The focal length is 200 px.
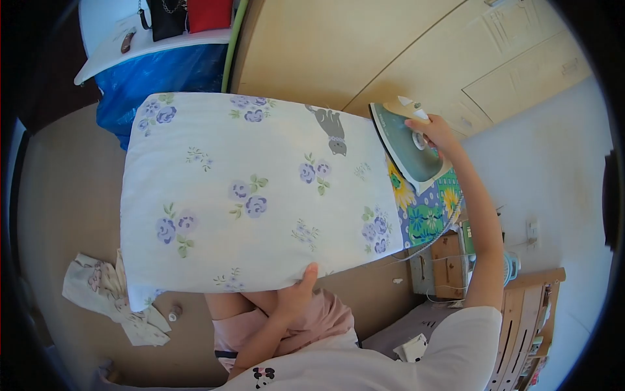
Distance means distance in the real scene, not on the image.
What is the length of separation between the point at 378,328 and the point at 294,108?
102.7cm

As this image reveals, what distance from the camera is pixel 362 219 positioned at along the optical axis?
35.8 centimetres

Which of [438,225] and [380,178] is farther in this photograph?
[438,225]

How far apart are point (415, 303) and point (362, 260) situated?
92.6 cm

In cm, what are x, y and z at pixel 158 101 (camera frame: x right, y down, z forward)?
(-24.7, -15.9, 22.1)

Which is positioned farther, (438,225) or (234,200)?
(438,225)

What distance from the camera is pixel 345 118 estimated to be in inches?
15.39

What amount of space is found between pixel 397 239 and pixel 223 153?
1.180 ft

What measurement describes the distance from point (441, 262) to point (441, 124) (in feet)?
2.530

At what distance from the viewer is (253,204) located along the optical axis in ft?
0.900

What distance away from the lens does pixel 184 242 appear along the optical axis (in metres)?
0.217

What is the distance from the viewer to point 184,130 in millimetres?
240

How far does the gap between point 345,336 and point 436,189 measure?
0.461 meters

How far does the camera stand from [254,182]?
0.917 ft

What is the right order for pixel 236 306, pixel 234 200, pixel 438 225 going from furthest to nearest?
pixel 438 225 > pixel 236 306 > pixel 234 200

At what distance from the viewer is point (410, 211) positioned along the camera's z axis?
0.420 m

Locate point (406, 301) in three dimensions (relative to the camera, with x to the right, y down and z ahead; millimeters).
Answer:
(557, 596, 979)

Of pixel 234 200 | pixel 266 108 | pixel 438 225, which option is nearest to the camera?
pixel 234 200

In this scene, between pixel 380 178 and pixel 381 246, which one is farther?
pixel 380 178

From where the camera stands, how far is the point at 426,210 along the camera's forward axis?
0.446 m

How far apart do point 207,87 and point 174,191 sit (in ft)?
1.502

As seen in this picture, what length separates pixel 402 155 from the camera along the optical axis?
0.403 meters

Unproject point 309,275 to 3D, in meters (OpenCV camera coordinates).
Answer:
(-0.004, 0.114, 0.290)
